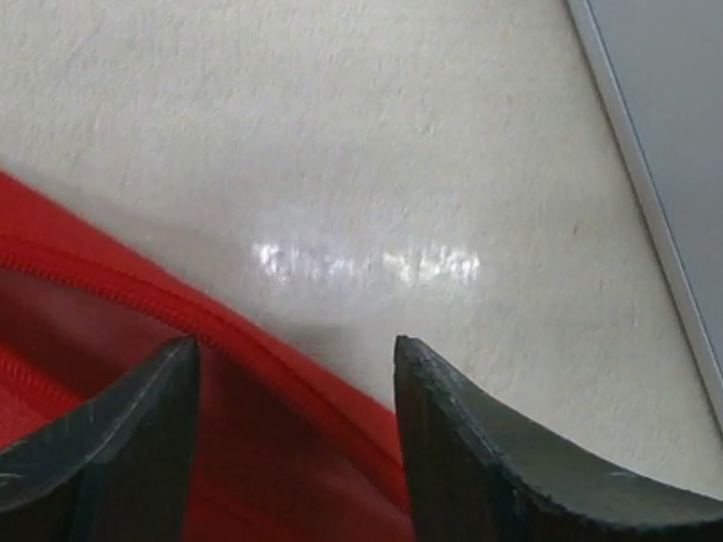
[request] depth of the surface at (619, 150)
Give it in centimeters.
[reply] 19.9
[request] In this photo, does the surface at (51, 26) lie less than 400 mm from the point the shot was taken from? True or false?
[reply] true
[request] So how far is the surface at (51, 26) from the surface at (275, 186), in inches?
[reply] 2.6
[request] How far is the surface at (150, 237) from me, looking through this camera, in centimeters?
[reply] 16.9
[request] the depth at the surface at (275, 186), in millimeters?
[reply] 177
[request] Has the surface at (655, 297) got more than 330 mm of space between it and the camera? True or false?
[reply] false
